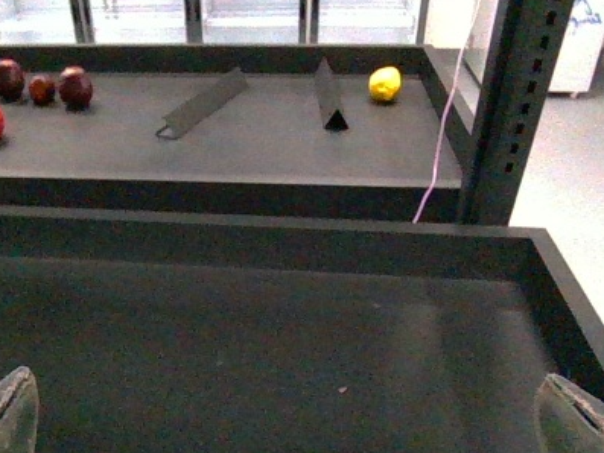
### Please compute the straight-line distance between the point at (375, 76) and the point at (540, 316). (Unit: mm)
Straight line: 781 mm.

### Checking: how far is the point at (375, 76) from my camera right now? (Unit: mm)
Roughly 1371 mm.

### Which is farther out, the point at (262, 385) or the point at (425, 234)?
The point at (425, 234) is the more distant one.

